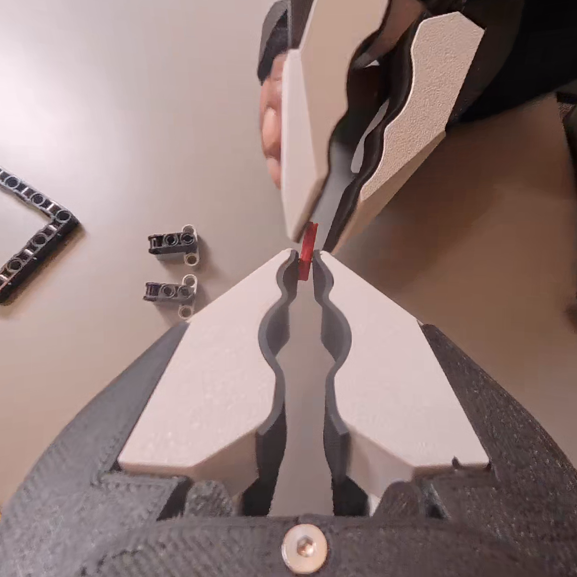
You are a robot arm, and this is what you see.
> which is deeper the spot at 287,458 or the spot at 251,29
The spot at 251,29
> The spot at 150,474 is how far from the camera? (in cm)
Approx. 6.5cm
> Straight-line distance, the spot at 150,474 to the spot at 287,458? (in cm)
Approx. 12.9cm
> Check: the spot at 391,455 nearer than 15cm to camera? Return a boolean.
True
